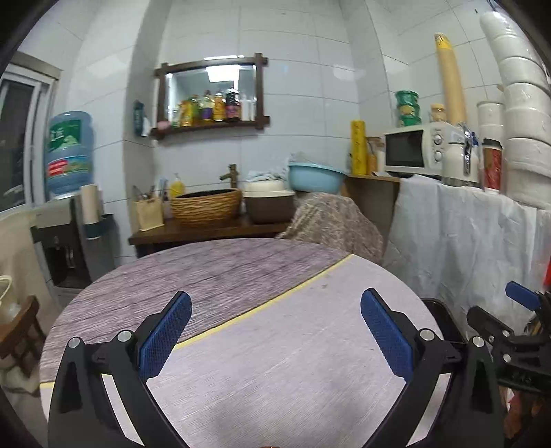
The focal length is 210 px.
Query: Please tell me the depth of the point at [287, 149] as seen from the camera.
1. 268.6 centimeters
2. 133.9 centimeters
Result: 2
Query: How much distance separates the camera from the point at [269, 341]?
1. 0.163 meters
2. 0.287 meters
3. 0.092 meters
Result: 2
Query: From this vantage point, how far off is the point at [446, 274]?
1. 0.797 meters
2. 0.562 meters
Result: 2
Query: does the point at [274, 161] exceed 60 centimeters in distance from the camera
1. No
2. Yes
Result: 2
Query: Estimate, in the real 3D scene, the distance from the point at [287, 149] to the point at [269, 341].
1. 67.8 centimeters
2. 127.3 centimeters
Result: 2
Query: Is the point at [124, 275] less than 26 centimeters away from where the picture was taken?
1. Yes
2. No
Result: 2
